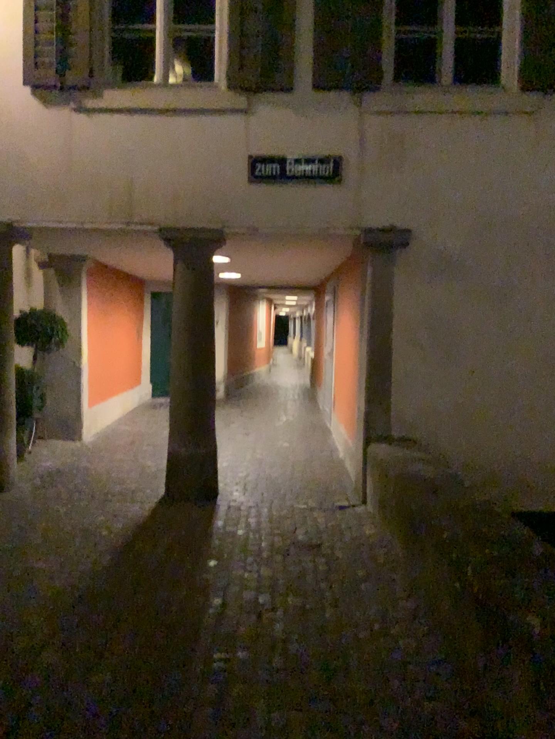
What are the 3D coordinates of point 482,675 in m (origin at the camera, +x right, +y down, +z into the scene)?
(0.83, 1.26, 2.44)

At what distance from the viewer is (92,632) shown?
9.81 ft

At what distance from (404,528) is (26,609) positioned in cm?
209

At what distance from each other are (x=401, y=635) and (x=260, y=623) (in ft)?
2.35

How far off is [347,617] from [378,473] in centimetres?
158

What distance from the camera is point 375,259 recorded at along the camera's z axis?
492 centimetres

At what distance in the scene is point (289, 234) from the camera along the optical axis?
4.99 m

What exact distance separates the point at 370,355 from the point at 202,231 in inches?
66.6

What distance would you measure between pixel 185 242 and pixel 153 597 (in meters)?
2.76

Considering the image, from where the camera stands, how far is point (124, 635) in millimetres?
2961

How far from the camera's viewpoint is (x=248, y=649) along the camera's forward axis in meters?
2.88

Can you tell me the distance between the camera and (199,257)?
4961 mm

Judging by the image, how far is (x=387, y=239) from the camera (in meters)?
4.91

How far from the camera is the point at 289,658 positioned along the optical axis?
111 inches

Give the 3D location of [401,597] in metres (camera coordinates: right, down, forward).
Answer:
(0.70, 1.33, 3.42)

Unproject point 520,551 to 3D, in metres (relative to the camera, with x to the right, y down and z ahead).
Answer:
(1.02, 0.80, 2.56)

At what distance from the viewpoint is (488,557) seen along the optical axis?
2609 millimetres
